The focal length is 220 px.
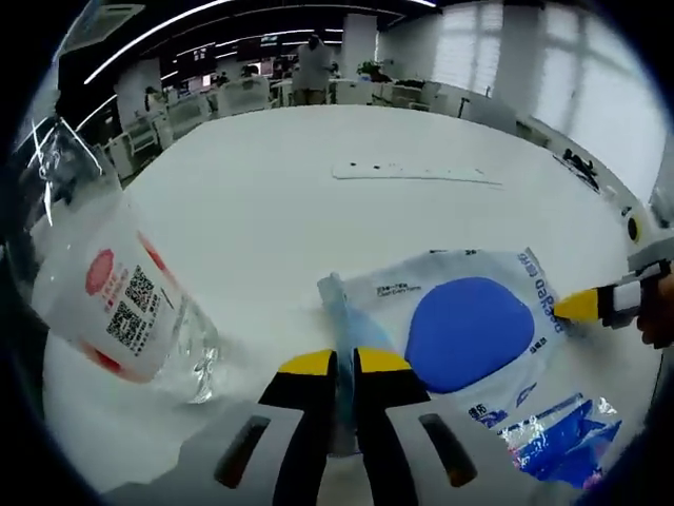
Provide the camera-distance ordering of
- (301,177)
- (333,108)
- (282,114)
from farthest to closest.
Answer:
(333,108), (282,114), (301,177)

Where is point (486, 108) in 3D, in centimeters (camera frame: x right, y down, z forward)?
(115.8, -116.9, 124.9)

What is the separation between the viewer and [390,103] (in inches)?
109.58

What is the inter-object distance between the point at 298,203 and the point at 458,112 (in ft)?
10.962

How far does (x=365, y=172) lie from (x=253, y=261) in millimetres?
190

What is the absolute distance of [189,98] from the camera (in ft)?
5.419

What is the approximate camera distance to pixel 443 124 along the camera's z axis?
0.576 meters

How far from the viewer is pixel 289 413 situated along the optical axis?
0.055m

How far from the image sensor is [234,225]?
0.208 meters

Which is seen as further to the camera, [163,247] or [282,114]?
[282,114]

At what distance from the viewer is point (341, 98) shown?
2.420 meters

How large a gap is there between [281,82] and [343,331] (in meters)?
3.096

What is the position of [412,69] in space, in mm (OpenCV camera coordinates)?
(1492, -3969, 3451)

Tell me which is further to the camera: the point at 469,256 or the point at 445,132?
the point at 445,132

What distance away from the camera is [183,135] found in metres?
1.825

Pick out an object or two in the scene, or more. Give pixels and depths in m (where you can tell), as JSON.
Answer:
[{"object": "red-and-white label", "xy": [116, 306]}, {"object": "blue crinkly packet", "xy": [558, 438]}, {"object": "long white strip", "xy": [416, 172], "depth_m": 0.297}, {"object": "white table", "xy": [263, 200], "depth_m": 0.236}]

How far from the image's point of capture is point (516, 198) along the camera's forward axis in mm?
277

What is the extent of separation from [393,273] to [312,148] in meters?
0.289
